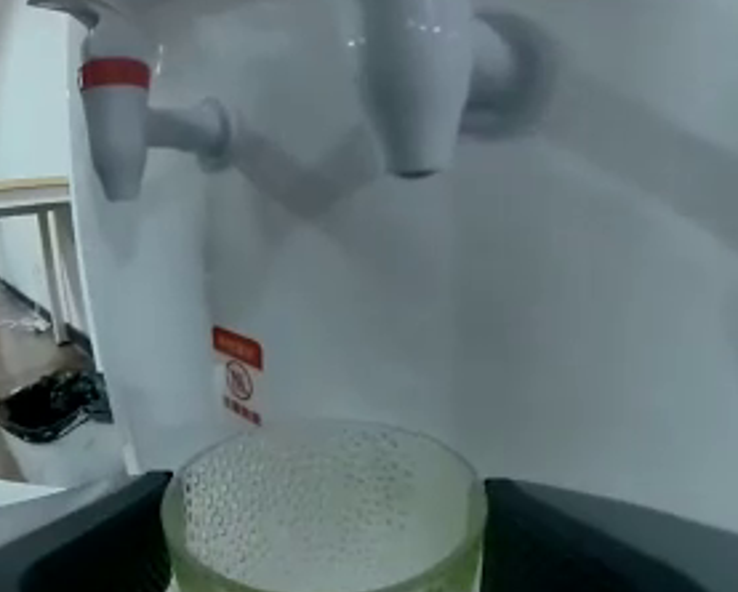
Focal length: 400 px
the red tap depth from viewpoint (centimeters): 11
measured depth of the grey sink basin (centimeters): no grey sink basin visible
